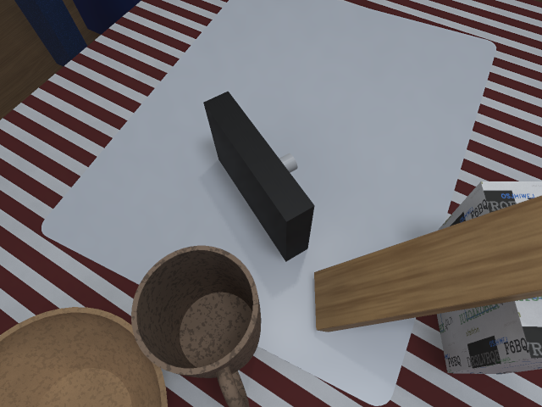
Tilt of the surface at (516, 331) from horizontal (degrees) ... 90°
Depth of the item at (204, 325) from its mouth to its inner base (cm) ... 10 cm
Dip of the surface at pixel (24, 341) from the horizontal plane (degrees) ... 60°
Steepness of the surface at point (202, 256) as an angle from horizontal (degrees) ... 89°
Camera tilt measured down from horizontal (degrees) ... 62°
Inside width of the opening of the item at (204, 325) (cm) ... 8 cm
